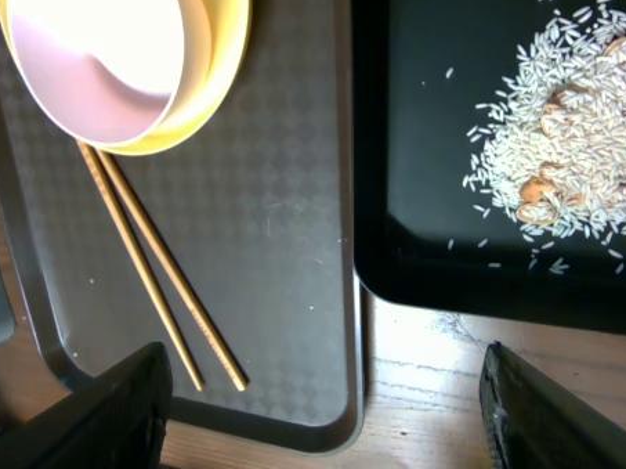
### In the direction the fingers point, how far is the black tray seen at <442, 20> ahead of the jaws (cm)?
17

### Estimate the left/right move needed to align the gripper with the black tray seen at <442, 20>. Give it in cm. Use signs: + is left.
-6

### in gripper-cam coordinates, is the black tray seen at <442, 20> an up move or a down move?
up

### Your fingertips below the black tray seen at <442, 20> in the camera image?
yes

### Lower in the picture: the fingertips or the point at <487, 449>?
the point at <487, 449>

